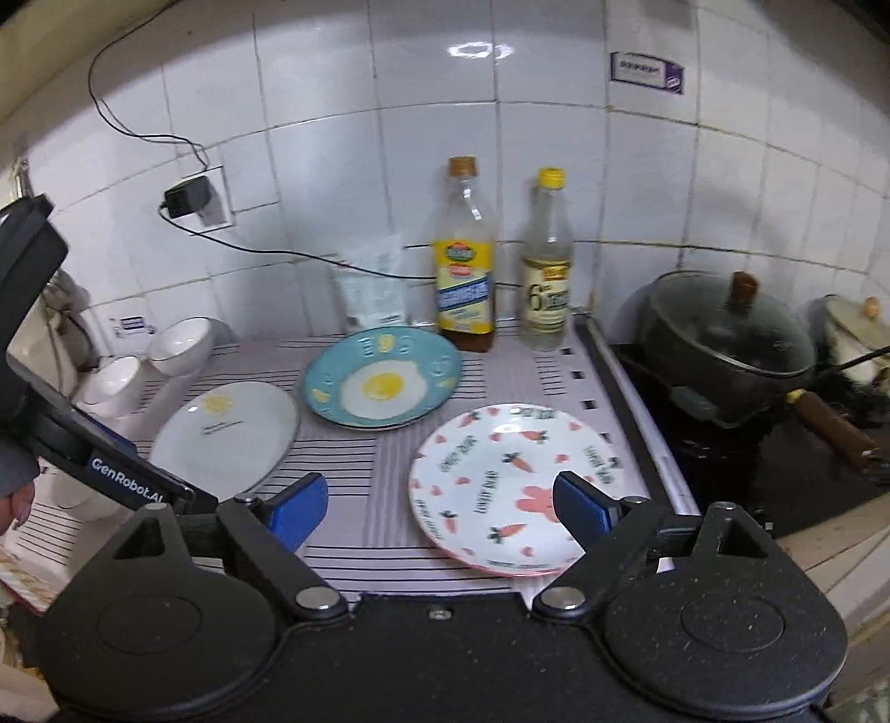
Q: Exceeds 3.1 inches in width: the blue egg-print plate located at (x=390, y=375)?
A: Yes
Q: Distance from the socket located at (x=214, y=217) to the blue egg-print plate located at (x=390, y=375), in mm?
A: roughly 349 millimeters
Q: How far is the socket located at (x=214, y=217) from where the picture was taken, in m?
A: Looks like 0.505 meters.
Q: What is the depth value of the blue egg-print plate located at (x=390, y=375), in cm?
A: About 53.5 centimeters.
